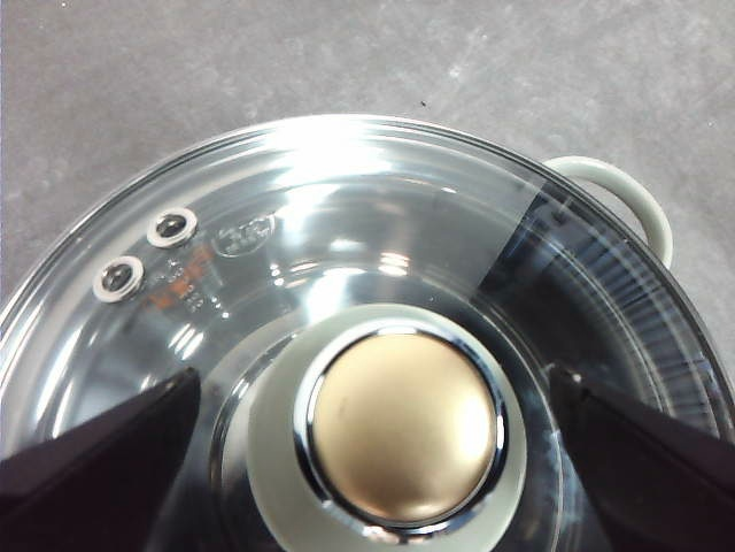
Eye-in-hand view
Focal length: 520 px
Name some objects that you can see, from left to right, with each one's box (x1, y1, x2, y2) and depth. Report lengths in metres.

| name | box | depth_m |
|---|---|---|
| glass pot lid | [0, 115, 735, 551] | 0.199 |
| cooking pot | [0, 115, 735, 552] | 0.124 |

